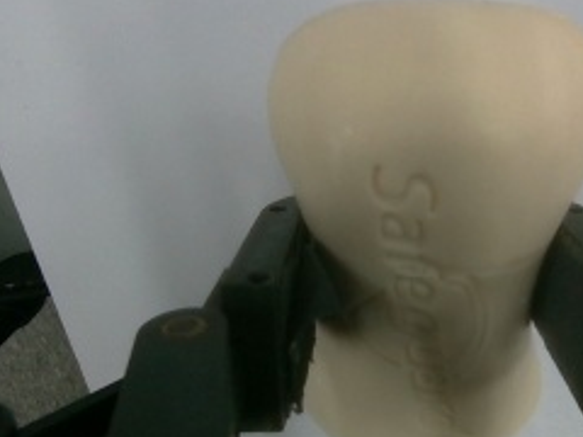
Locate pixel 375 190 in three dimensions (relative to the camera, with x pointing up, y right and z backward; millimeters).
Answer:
(4, 12, -77)

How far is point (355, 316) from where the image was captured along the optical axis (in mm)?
89

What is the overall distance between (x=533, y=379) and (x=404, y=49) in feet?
0.222

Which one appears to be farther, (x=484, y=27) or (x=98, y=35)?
(x=98, y=35)

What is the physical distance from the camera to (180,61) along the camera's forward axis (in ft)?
0.460

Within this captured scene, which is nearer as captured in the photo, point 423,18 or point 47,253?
point 423,18

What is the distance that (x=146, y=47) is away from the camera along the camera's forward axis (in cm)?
14.0

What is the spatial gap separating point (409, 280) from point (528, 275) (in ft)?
0.066

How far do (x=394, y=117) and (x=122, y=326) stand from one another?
130 mm

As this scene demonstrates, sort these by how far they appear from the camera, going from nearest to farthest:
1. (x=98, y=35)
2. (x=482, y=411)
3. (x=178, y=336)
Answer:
(x=178, y=336)
(x=482, y=411)
(x=98, y=35)

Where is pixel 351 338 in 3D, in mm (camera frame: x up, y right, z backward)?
(-21, 11, -92)

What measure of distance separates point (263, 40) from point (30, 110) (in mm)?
67

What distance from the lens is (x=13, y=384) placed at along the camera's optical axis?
3.483 ft

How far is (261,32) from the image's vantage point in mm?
133

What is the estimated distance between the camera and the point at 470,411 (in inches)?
3.58

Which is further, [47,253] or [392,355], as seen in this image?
[47,253]

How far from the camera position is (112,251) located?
6.48 inches

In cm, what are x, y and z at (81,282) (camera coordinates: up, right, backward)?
(-1.9, -6.2, -17.1)

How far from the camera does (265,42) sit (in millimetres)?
134

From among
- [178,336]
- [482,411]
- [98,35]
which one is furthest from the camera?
[98,35]

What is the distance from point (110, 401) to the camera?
0.072 metres

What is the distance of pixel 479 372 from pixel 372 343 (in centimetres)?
1.9

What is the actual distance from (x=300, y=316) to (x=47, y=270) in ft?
0.371
